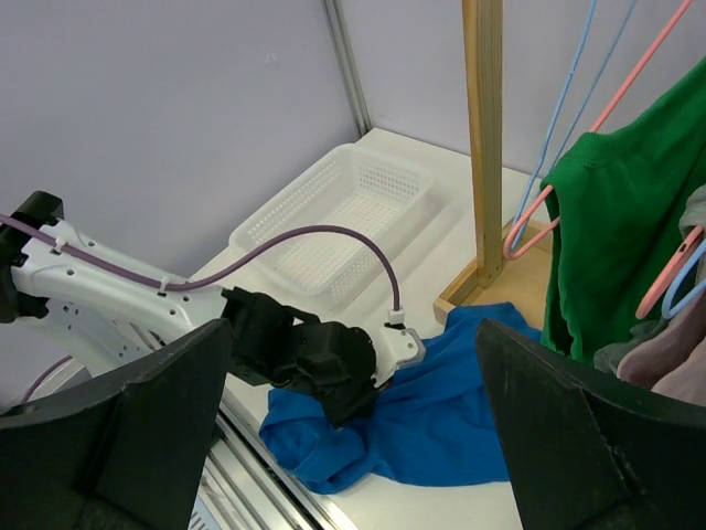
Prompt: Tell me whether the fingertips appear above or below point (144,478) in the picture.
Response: above

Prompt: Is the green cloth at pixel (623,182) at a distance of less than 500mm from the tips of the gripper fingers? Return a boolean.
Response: true

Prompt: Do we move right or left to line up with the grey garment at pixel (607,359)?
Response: right

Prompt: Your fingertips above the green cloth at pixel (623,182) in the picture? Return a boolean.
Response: false

